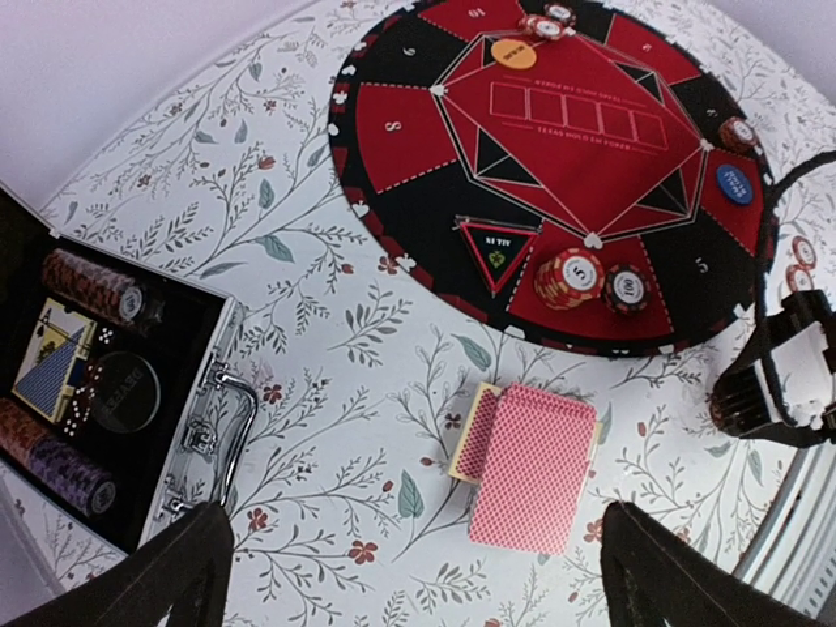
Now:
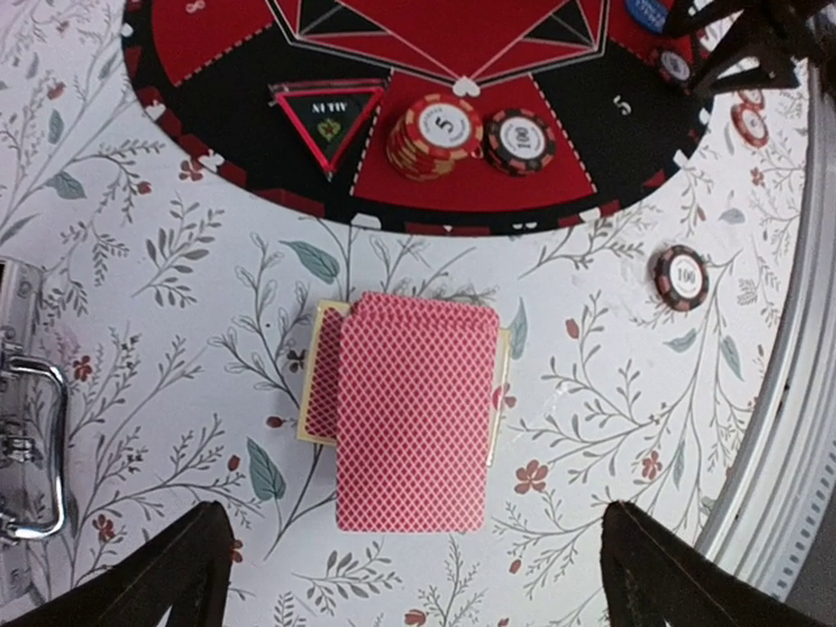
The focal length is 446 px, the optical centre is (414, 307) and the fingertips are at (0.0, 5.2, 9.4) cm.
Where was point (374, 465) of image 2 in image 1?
[503, 499]
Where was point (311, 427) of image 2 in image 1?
[460, 468]
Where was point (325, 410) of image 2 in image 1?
[473, 458]
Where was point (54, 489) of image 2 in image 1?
[218, 480]
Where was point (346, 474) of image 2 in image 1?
[483, 502]
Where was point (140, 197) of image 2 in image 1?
[343, 275]
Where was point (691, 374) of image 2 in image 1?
[722, 475]
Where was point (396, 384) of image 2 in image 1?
[528, 448]
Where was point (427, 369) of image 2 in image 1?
[549, 440]
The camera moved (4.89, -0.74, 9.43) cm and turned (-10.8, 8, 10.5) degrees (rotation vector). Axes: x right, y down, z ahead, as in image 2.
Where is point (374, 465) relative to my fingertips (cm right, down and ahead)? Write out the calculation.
Same point in image 1: (503, 499)
Lens distortion: too large to triangulate
Depth by eye ~ 17.4 cm
Right of the camera ~ -1.6 cm
Down from the camera ~ 6.5 cm
Offset = (right, down, depth) - fingertips = (-1.6, 6.5, 17.4) - (0.0, 5.2, 9.4) = (-1.6, 1.3, 8.0) cm
Between the fingers? no
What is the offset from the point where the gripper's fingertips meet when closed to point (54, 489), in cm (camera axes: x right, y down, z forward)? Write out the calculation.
Same point in image 1: (218, 480)
Lens distortion: too large to triangulate
Depth by eye ~ 17.6 cm
Right of the camera ~ -19.9 cm
Down from the camera ~ 10.0 cm
Offset = (right, down, depth) - fingertips = (-19.9, 10.0, 17.6) - (0.0, 5.2, 9.4) = (-19.9, 4.8, 8.2) cm
Between the fingers? no
